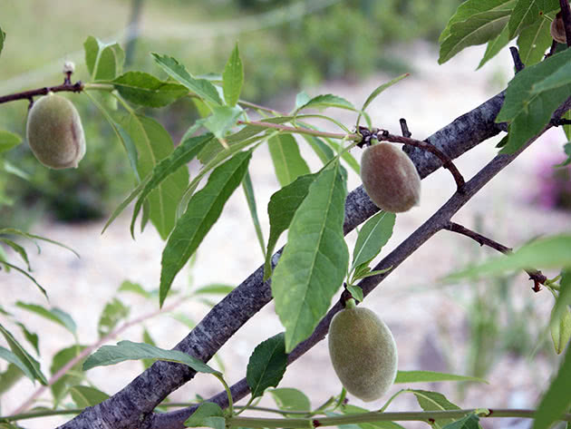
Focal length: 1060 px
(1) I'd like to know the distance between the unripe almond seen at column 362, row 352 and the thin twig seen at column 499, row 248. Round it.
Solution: Roughly 7 cm in a straight line.
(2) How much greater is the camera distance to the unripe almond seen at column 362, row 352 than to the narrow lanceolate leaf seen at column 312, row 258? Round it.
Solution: Roughly 6 cm.
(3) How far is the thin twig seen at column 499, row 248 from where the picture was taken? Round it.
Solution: Roughly 41 cm from the viewpoint.
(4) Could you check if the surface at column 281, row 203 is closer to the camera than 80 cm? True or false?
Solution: True
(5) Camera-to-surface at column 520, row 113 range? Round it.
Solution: 37 cm, roughly.
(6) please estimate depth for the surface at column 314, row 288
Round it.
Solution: That's 35 cm.
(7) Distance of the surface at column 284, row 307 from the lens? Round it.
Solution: 35 cm or so.
